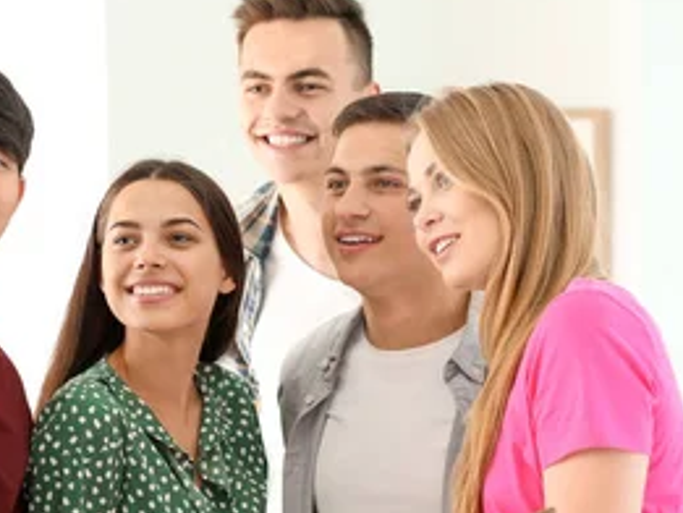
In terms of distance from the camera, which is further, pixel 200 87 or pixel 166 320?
pixel 200 87

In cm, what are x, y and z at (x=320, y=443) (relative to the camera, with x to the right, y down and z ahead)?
(-3, 25, 322)

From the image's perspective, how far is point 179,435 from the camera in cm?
311

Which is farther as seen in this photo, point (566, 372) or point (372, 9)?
point (372, 9)

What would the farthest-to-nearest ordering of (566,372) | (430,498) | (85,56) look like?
(85,56) > (430,498) > (566,372)

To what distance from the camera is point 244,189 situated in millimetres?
5025

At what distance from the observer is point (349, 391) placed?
325cm

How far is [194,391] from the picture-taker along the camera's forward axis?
3200 millimetres

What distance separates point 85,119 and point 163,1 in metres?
0.29

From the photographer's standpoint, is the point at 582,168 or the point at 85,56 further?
the point at 85,56

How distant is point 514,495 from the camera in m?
2.71

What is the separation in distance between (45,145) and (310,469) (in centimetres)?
193

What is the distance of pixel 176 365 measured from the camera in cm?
316

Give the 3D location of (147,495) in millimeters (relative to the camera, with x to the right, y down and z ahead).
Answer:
(-241, 299, 2992)

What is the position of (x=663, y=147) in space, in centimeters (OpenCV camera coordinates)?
(71, -24, 536)

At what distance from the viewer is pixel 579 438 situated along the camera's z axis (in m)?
2.60

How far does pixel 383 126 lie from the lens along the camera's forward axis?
3.35m

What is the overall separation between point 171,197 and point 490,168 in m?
0.55

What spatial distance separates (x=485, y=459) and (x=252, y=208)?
1.23 meters

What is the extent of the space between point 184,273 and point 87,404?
25 cm

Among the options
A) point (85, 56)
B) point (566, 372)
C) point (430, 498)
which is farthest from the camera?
point (85, 56)

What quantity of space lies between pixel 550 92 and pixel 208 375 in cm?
236

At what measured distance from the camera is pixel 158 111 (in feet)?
15.9
